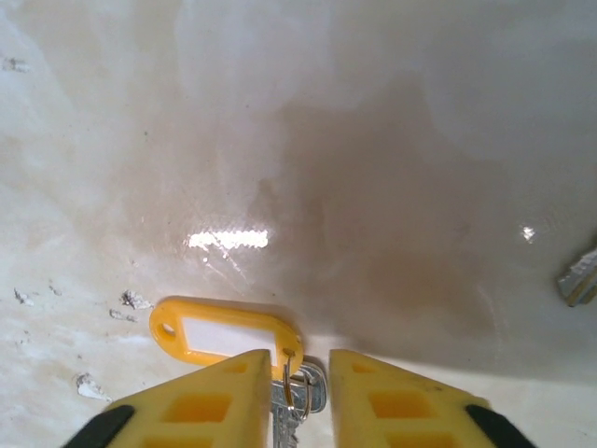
Question: The gripper should point straight at the metal key located at (296,397). How far must it move in each in-plane direction? Reply in plain English.
Answer: Needs 0.1 in to the left and 0.9 in down to point at the metal key located at (296,397).

Question: What's the approach-axis offset to the yellow tag located at (224,334) from the fingertips? Tell me briefly.
Answer: About 0.5 in, forward only.

Question: is it lined up with the yellow tag located at (224,334) within 0.43 in or not
(yes/no)
Answer: No

Question: Distance from the jaw tips to the metal key located at (296,397) along the approach axis? Tell me briefly.
Answer: Approximately 0.4 in.

